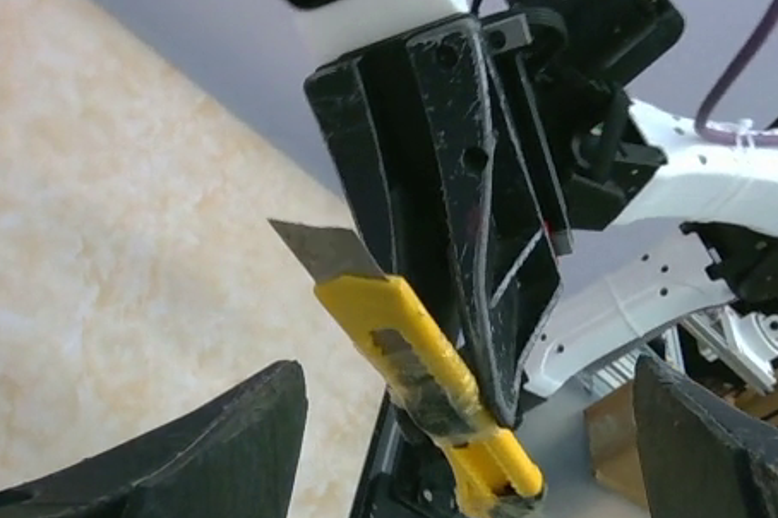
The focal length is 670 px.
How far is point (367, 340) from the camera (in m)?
0.168
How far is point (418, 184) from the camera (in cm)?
23.0
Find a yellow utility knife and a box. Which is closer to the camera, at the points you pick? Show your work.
Yellow utility knife: pixel (377, 311), depth ≈ 16.0 cm
Box: pixel (610, 419), depth ≈ 89.5 cm
Compare the depths: 16.0 < 89.5
Closer to the camera: yellow utility knife
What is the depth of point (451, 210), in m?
0.207
